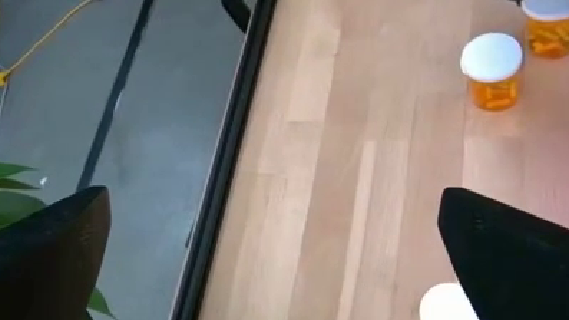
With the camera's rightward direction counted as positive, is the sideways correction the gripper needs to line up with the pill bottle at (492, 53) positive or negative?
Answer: positive
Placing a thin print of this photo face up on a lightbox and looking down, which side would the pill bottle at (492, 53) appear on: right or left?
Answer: right
